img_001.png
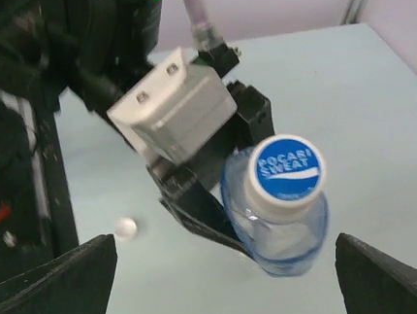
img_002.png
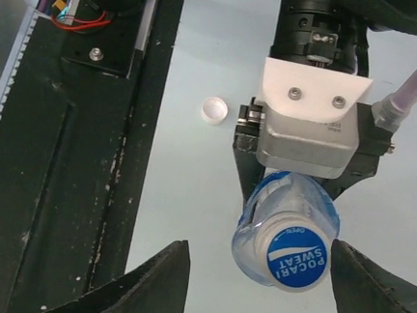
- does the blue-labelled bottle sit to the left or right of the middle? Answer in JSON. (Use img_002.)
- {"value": "right"}
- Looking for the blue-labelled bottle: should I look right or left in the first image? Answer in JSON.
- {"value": "right"}
